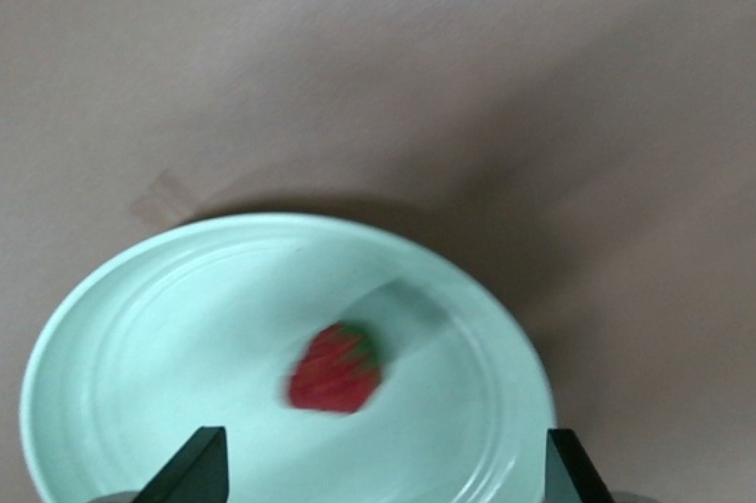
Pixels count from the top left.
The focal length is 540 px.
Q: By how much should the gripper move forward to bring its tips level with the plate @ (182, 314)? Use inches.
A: 1.6 inches
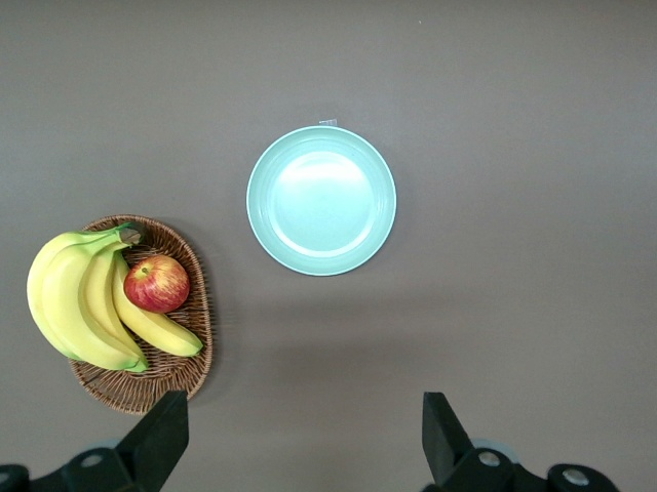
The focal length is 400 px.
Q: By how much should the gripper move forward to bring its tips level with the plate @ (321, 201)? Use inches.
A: 15.3 inches
